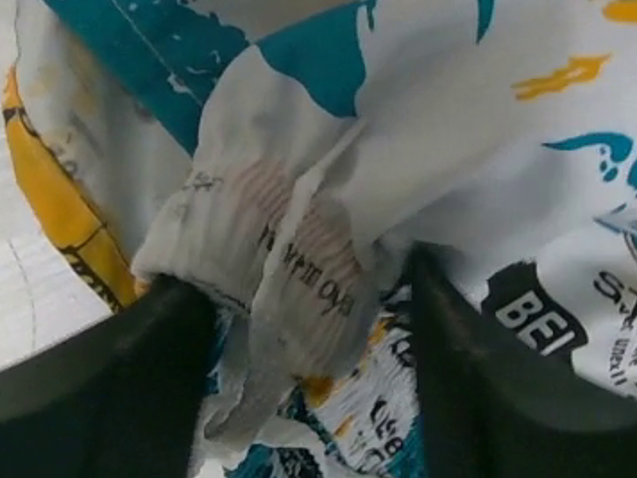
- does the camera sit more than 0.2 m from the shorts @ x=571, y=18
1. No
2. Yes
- 1
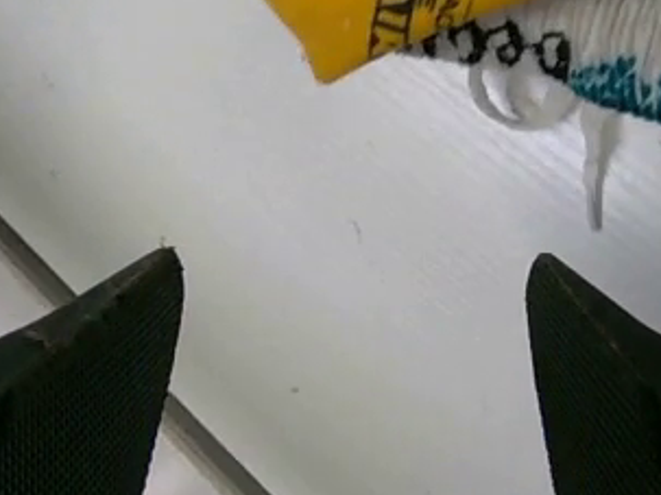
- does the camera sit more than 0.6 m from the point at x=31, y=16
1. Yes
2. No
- 2
